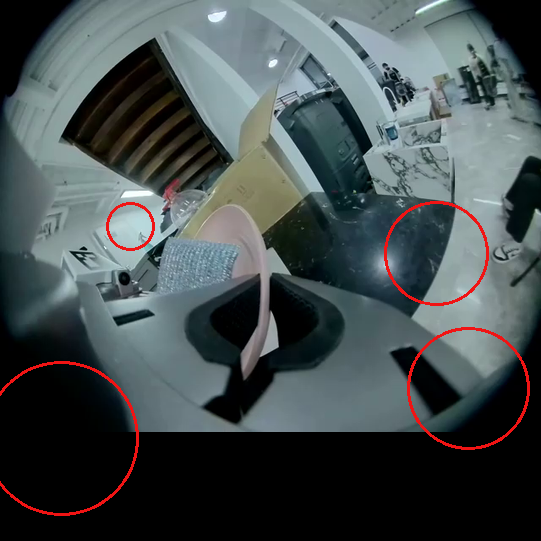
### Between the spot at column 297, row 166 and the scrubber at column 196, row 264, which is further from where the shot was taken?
the spot at column 297, row 166

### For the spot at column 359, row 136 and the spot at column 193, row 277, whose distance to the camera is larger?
the spot at column 359, row 136

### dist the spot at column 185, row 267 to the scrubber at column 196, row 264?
0.5 inches

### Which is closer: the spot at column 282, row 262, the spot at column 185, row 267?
the spot at column 185, row 267

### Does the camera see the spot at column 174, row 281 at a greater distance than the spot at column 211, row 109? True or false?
false

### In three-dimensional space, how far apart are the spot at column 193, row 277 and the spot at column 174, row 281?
0.9 inches

